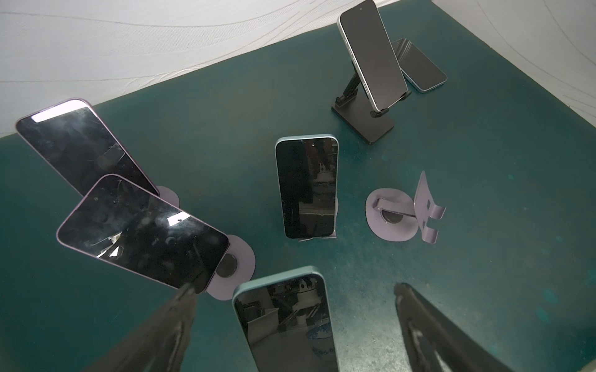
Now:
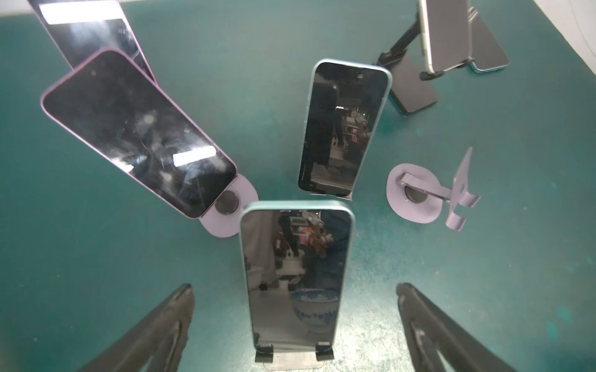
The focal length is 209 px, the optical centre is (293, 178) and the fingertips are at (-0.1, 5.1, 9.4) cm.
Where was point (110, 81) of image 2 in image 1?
[111, 201]
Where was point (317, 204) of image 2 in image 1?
[295, 272]
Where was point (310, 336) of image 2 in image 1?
out of view
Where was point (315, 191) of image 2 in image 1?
[302, 237]
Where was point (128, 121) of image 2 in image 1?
[129, 228]
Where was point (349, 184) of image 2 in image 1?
[332, 221]
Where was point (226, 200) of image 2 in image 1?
[225, 263]
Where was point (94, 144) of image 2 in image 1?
[104, 257]
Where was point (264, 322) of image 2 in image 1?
out of view
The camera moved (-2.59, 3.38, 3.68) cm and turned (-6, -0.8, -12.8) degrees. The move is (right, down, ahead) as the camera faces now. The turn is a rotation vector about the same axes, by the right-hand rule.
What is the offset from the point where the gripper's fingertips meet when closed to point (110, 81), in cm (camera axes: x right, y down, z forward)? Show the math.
Match in image 1: (111, 201)
Lens distortion: small, but non-square pixels can throw off triangulation
Depth ≈ 17.2 cm
Right of the camera ≈ -15.1 cm
Down from the camera ≈ -7.4 cm
From the fingertips = (right, down, depth) - fingertips = (-15.1, -7.4, 17.2) - (-0.1, 5.1, 9.4) = (-15.0, -12.5, 7.8) cm
If I closed now, would that point be between the fingertips? no
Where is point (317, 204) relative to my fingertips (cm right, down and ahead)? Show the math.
Match in image 1: (295, 272)
Lens distortion: small, but non-square pixels can throw off triangulation
Depth ≈ 12.5 cm
Right of the camera = (x - centre x) · depth / focal length = (317 - 293) · 12.5 / 209 = 1.4 cm
Down from the camera = (y - centre y) · depth / focal length = (204 - 178) · 12.5 / 209 = 1.6 cm
From the fingertips = (right, down, depth) - fingertips = (1.4, 1.6, 12.5) - (-0.1, 5.1, 9.4) = (1.5, -3.5, 3.1) cm
If I closed now, would that point be between the fingertips? no
